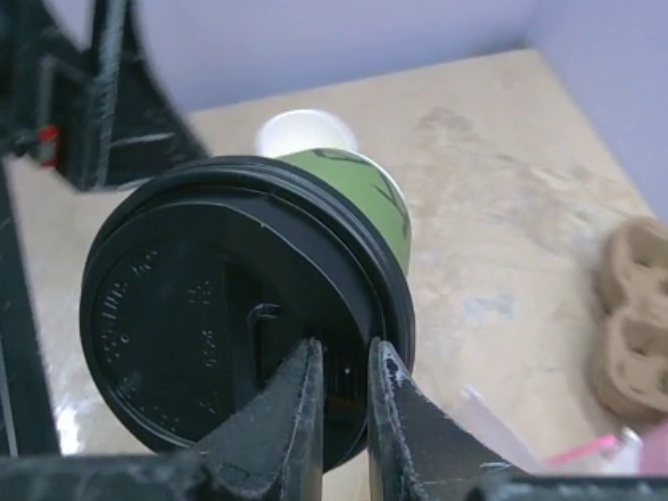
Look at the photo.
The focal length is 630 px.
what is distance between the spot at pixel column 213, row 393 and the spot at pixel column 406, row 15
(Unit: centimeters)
73.5 centimeters
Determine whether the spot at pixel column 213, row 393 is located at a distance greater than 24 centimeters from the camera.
no
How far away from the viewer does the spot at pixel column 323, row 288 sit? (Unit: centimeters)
13.6 centimeters
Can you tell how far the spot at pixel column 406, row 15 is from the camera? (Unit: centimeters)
80.1 centimeters
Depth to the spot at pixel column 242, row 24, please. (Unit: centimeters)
72.0 centimeters
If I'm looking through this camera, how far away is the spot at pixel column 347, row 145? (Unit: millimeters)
610 millimeters
